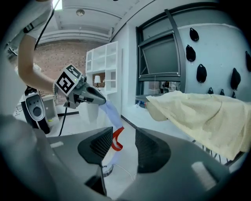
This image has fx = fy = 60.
Q: What's the distance to the spot at (150, 125) from the camera position? A rough figure will do.
A: I'd estimate 843 millimetres.
Q: Is the distance from the camera to the spot at (132, 87) greater than the distance to the spot at (176, 127)? Reply YES or NO.
A: YES
Q: Given 680 millimetres, is the spot at (88, 61) nearer the camera than that? Reply YES or NO.
A: NO
Q: how far apart the spot at (150, 125) and the spot at (78, 131)
A rough figure will do.
A: Roughly 1380 millimetres.
Q: What is the distance between the camera and the spot at (105, 65)? A rough figure will do.
A: Its depth is about 1193 millimetres.
Q: Depth reading at the spot at (113, 47)? A rough figure will do.
A: About 1196 millimetres.
